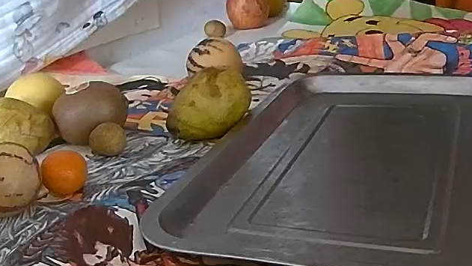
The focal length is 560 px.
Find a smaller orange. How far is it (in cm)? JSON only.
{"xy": [62, 171], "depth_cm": 36.5}
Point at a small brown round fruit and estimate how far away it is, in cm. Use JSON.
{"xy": [7, 174], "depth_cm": 33.4}
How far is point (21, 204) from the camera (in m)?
0.342
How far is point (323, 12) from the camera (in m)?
0.776
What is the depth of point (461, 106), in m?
0.434
